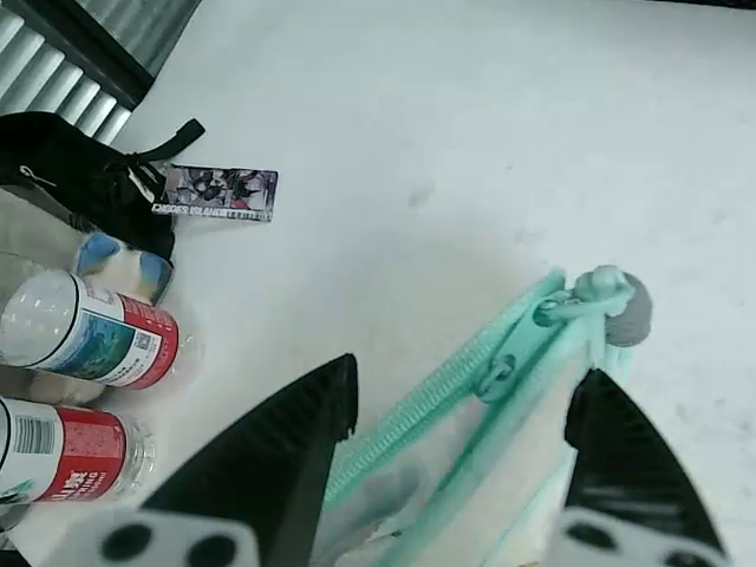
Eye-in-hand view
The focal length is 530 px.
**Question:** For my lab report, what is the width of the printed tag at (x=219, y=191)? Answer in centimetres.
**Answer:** 4.8 centimeters.

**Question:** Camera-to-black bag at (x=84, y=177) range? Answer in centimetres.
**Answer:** 43.6 centimeters.

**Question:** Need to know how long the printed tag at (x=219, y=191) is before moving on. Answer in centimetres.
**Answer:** 10.4 centimeters.

